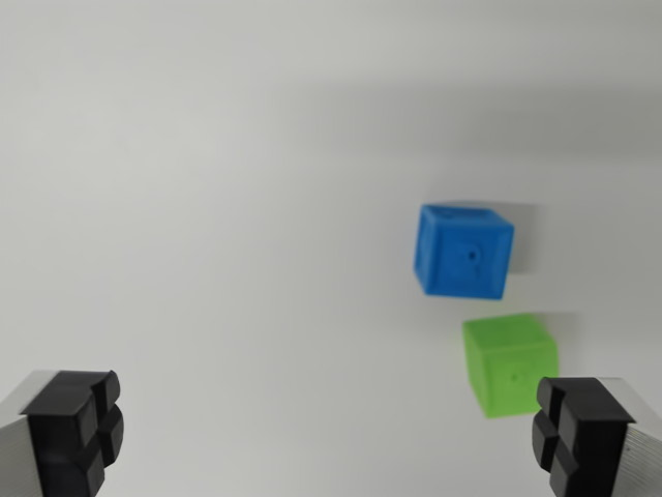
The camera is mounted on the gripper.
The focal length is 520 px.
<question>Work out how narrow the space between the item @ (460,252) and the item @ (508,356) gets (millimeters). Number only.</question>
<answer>35</answer>
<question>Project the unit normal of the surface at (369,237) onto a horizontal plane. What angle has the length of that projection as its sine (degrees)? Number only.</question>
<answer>0</answer>
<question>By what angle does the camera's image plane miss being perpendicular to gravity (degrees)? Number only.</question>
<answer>15</answer>
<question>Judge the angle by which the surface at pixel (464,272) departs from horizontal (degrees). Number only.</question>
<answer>1</answer>
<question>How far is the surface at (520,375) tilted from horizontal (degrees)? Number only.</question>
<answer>2</answer>
